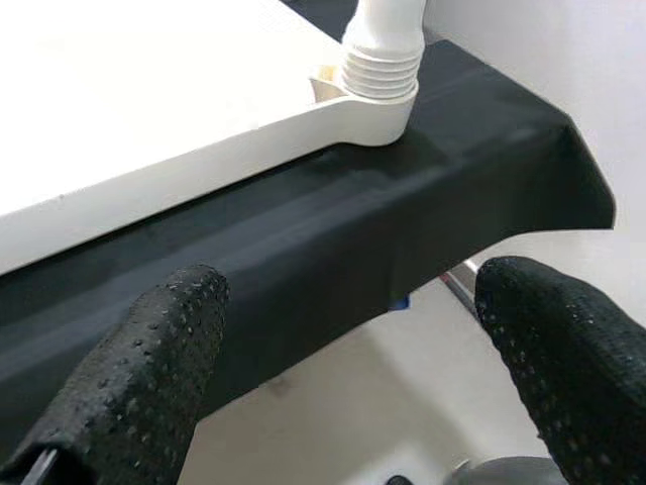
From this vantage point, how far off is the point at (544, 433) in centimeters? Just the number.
7.6
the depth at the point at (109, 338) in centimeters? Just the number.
6.7
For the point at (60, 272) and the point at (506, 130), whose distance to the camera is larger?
point at (506, 130)
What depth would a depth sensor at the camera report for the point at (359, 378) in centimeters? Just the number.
86.7
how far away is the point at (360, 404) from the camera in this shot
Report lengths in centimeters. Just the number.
83.9
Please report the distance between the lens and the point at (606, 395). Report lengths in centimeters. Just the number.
6.2
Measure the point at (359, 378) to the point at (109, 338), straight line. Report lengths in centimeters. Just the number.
84.9
